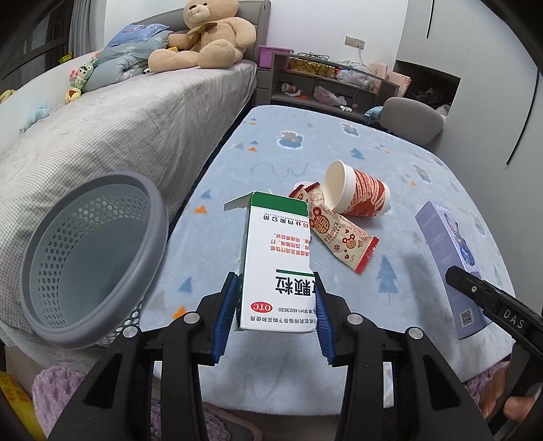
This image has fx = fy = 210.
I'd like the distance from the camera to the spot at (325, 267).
approximately 22 cm
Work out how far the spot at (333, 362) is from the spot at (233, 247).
approximately 18 cm
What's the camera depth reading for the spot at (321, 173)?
approximately 33 cm
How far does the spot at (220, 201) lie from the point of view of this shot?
approximately 27 cm
